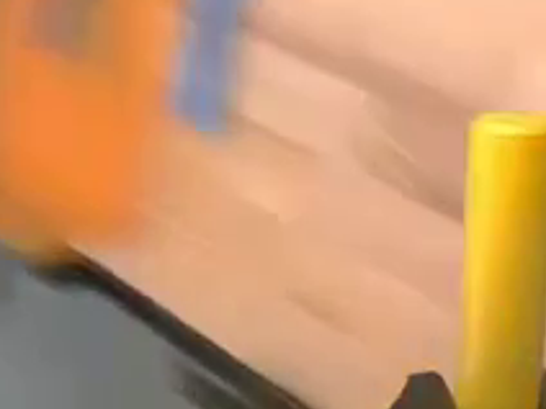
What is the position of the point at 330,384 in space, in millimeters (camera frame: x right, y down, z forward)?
(36, 111, 507)

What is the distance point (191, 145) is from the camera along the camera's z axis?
58.0 centimetres

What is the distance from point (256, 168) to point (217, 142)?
0.039 meters

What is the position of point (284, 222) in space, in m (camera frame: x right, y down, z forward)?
(0.009, 0.012, 0.527)

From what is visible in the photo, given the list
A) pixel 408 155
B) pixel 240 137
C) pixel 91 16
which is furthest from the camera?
pixel 91 16

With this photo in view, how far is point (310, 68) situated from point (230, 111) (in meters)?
0.072

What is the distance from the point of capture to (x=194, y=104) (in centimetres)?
57.6

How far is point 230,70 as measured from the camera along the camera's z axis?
552 millimetres

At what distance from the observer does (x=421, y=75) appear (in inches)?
17.89

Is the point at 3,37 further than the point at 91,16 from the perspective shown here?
Yes

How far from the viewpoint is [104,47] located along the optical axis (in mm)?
635

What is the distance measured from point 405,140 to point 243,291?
16.1 cm

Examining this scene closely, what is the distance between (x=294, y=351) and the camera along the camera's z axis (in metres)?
0.526

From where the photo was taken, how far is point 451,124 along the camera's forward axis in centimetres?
44.3

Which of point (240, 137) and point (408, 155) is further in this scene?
point (240, 137)

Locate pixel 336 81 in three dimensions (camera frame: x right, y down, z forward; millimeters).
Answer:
(39, -72, 495)

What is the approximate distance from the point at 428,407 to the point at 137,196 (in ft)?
1.778

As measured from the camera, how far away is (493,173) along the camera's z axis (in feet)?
0.276

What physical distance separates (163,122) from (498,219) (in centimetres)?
52.6

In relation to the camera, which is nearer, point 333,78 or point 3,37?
point 333,78

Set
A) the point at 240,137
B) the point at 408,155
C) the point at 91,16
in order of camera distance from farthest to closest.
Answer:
the point at 91,16 > the point at 240,137 > the point at 408,155

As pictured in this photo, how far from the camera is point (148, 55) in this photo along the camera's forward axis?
604 millimetres

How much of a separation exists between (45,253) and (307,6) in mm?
321
